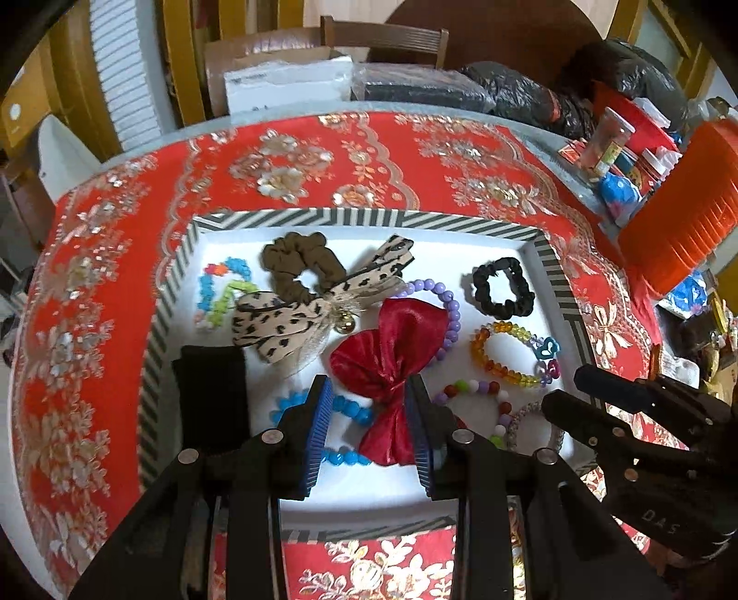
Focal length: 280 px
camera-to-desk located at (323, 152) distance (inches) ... 12.7
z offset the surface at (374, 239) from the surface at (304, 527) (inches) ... 4.7
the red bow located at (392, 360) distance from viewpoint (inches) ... 7.1
